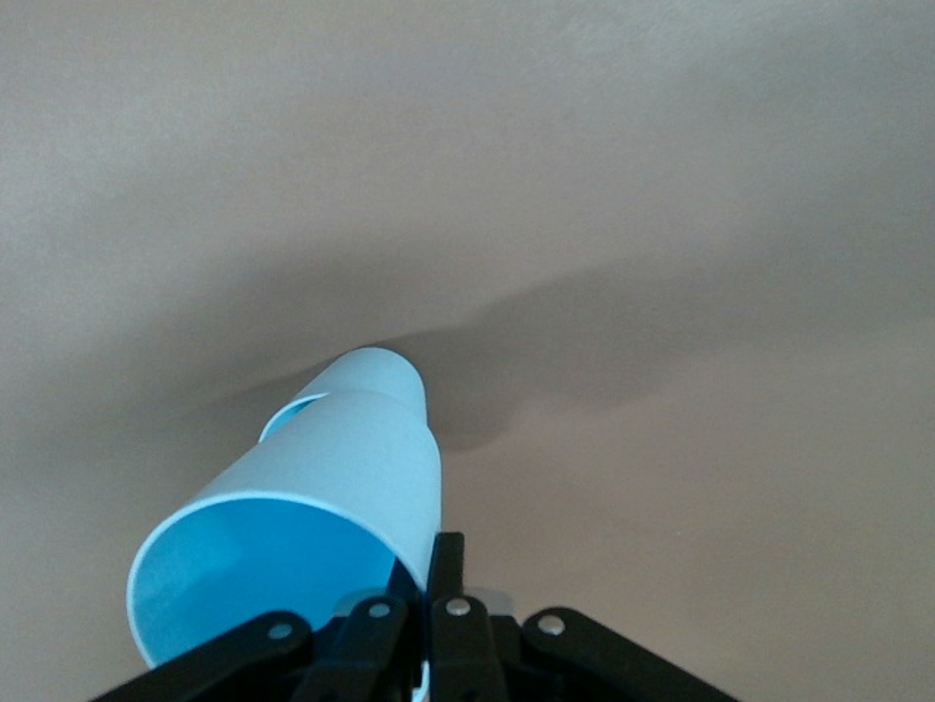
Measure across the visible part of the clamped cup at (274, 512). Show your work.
Real size ~ 8.9 cm
Endpoints: (133, 563), (438, 453)
Apparent size = sqrt((438 - 133)**2 + (563 - 453)**2) = 324 px
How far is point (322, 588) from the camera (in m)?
0.19
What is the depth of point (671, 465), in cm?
33.0
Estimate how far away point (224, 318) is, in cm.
30.3
